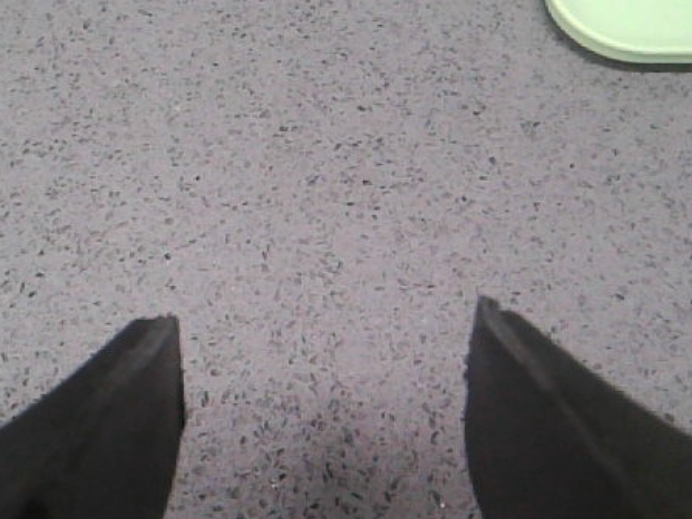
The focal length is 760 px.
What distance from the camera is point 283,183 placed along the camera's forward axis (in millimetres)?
267

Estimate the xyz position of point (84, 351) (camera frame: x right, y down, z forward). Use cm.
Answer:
(-8.0, 2.8, 23.4)

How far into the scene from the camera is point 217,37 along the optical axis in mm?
296

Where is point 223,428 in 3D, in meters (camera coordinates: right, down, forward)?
(-0.036, 0.049, 0.227)

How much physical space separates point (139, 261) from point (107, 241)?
0.54 inches

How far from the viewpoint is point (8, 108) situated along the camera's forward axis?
0.898 ft

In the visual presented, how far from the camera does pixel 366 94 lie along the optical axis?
28.8 cm

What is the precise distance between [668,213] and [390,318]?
0.360 feet

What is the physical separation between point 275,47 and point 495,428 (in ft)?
0.732

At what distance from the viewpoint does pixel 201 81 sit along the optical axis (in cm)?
28.6

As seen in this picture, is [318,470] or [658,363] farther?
[658,363]

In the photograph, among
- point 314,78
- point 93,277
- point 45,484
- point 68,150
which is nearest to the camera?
point 45,484

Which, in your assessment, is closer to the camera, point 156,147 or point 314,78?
point 156,147

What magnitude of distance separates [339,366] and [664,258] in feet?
0.392

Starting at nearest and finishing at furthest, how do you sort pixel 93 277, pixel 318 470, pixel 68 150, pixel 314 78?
pixel 318 470 < pixel 93 277 < pixel 68 150 < pixel 314 78

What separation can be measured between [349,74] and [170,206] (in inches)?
3.49

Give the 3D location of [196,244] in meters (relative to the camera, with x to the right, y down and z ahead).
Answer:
(-0.050, -0.005, 0.253)

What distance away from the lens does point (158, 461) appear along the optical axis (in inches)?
4.19

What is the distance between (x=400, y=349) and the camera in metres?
0.242

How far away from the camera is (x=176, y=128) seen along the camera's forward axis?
0.274m

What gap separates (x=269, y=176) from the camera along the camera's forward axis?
267mm

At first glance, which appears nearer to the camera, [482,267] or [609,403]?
[609,403]

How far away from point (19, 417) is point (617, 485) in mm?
64
